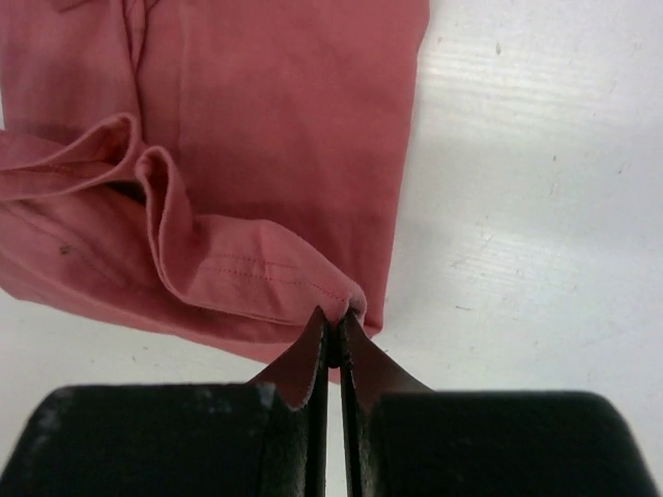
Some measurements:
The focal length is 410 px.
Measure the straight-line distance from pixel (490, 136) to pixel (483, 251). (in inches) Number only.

2.6

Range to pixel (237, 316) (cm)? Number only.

16.8

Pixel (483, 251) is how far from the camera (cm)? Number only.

24.1

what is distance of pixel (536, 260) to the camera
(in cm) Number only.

23.9

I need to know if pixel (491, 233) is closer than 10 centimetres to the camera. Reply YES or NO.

NO

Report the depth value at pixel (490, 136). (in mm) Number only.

219

